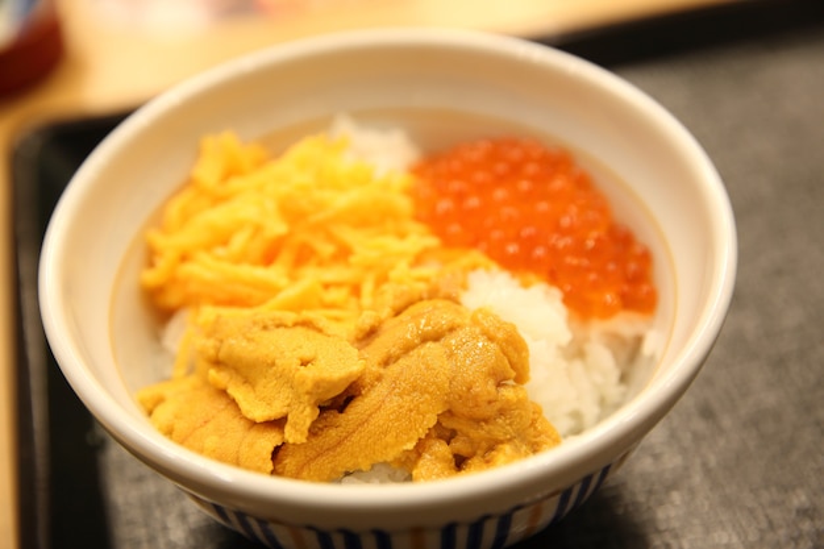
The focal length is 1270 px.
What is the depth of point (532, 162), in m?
0.32
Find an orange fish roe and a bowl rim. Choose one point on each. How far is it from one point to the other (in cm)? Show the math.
Orange fish roe: pixel (536, 221), depth ~ 31.0 cm
Bowl rim: pixel (428, 491), depth ~ 23.1 cm
Difference in the image plane ~ 5.9 cm
Depth difference = 31.0 - 23.1 = 7.9 cm
Distance = sqrt(difference in the image plane**2 + depth difference**2) = sqrt(5.9**2 + 7.9**2) = 9.9 cm
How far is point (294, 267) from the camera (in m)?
0.30
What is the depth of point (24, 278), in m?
0.35
